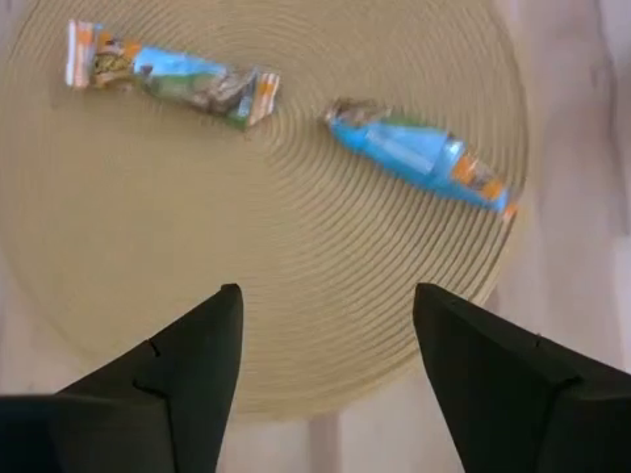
Estimate how far from the lens the spot at pixel [268, 103] is.
Answer:
26.7 centimeters
Length of the straight line joining the spot at pixel [625, 170] and the spot at pixel [540, 34]?
Answer:
10.3 centimeters
How much distance separates the camera from the spot at pixel [333, 447]?
Answer:
26.2 centimeters
Estimate depth: the spot at pixel [525, 250].
Answer:
27.1 centimeters
the depth at the spot at pixel [564, 53]?
Answer:
28.3 centimeters
Depth to the spot at pixel [275, 24], please.
Answer:
28.4 centimeters
What's the camera's distance to the spot at pixel [625, 170]?
Answer:
27.6 centimeters
